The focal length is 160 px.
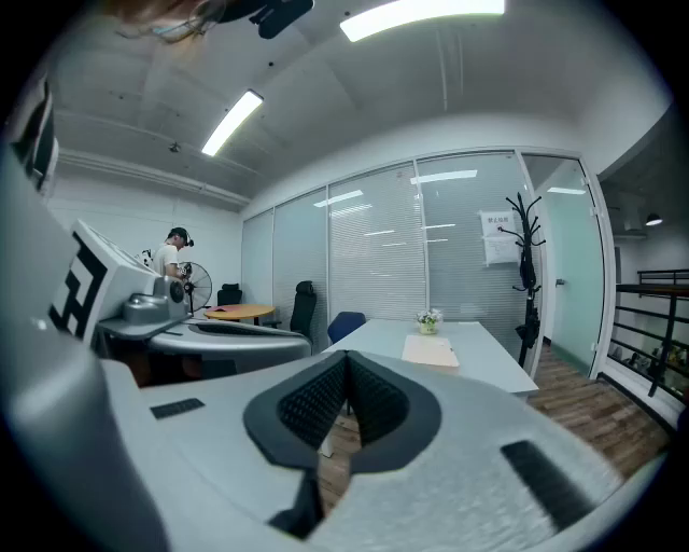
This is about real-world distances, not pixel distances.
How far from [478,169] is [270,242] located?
9.216 feet

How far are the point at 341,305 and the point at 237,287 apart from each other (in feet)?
7.763

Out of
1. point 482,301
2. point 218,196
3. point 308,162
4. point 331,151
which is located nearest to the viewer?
point 482,301

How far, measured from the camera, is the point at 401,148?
147.8 centimetres

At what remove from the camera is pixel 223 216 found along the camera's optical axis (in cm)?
277.7

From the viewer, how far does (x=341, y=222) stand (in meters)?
1.807

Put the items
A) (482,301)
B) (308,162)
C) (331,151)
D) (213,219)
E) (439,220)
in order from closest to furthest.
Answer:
1. (482,301)
2. (439,220)
3. (331,151)
4. (308,162)
5. (213,219)

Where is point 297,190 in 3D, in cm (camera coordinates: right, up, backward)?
(-72.2, 118.9, -220.1)

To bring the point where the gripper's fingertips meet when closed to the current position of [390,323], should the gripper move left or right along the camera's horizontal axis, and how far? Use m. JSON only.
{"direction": "right", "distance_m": 0.391}

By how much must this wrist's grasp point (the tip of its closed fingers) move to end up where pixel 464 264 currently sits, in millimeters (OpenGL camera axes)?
(1008, 105, -1093)

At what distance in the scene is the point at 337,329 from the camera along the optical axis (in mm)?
1516

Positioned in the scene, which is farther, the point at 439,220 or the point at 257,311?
the point at 257,311

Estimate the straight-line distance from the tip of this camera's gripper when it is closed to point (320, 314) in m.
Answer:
1.870

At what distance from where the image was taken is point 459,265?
122.3 centimetres

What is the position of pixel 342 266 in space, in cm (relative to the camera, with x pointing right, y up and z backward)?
(-4.0, 4.4, -177.6)

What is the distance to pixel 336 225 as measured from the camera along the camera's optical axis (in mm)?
1836

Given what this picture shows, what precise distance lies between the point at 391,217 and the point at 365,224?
28.0cm

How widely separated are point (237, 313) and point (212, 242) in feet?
6.132

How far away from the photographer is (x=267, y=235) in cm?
248.8

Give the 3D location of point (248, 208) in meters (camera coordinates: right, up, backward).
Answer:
(-2.028, 1.281, -2.927)

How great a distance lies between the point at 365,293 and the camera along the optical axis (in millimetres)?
1636

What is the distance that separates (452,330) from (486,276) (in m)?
0.556

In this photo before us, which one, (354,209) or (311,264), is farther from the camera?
(311,264)

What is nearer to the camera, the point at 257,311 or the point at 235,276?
the point at 257,311

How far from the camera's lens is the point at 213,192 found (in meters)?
2.250

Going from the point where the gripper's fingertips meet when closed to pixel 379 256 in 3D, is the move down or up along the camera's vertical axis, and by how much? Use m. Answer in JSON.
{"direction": "up", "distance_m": 0.199}

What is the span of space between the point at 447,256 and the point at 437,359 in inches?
39.28
